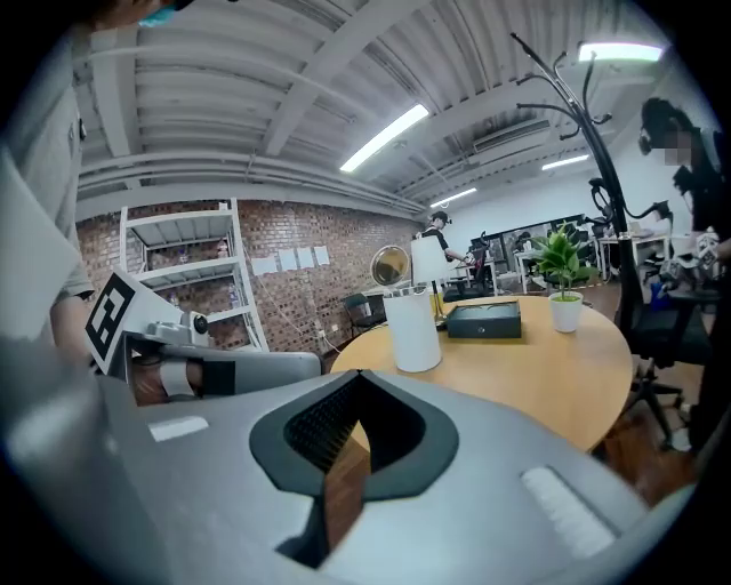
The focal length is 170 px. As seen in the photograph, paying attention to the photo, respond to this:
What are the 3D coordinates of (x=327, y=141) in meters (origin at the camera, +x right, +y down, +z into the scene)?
(-0.513, -2.007, 1.936)

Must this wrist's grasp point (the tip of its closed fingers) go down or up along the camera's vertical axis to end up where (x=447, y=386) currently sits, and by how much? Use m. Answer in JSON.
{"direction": "down", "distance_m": 0.176}

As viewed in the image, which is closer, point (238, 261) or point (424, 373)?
point (424, 373)

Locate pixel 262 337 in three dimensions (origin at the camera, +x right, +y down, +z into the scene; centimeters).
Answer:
(-85.5, 42.3, 129.1)

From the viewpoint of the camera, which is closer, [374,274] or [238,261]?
[374,274]

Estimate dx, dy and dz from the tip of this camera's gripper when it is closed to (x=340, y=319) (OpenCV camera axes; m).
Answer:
(-0.364, 0.455, 2.563)

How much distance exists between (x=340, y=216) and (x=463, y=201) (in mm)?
3571

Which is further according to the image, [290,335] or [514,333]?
[290,335]

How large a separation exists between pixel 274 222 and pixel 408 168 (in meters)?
2.748

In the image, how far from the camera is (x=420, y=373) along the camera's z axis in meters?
0.426

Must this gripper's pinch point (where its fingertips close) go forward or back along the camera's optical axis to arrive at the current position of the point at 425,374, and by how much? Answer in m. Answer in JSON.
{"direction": "forward", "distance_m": 0.310}

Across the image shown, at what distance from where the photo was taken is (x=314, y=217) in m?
2.548

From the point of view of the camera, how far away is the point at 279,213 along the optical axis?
2141 millimetres

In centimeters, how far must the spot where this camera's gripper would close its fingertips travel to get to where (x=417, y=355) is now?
37.9

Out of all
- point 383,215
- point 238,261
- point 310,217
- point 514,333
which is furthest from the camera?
point 383,215

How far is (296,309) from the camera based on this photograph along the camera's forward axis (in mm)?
2188

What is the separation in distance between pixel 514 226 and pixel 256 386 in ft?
17.680

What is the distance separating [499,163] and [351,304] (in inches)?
178.38

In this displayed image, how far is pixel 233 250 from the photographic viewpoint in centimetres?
164.7

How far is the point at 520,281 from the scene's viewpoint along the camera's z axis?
3.198 meters

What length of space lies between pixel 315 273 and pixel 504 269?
4.971 meters

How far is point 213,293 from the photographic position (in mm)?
1486

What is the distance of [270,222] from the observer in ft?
6.706

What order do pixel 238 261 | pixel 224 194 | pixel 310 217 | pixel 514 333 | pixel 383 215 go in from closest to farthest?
pixel 514 333, pixel 238 261, pixel 224 194, pixel 310 217, pixel 383 215

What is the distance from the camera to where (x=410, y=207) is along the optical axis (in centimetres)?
418.7

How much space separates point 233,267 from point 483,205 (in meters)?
5.448

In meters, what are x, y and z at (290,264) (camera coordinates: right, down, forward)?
(-0.990, -0.302, 2.204)
